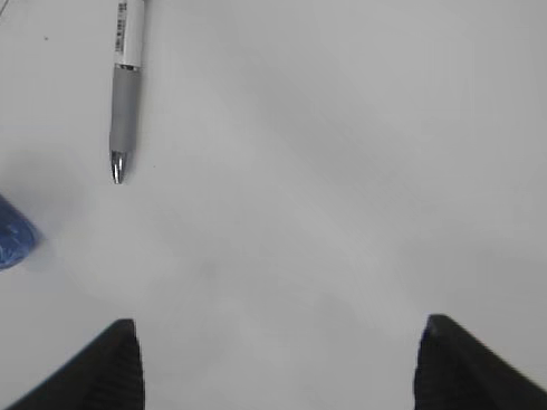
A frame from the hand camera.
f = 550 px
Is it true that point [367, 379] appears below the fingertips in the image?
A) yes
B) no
A) yes
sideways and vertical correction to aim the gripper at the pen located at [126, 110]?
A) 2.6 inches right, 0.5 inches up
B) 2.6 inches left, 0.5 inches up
B) 2.6 inches left, 0.5 inches up
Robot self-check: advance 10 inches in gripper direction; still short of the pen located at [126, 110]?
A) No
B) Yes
A) No
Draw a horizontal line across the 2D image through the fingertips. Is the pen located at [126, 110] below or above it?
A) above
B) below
A) above
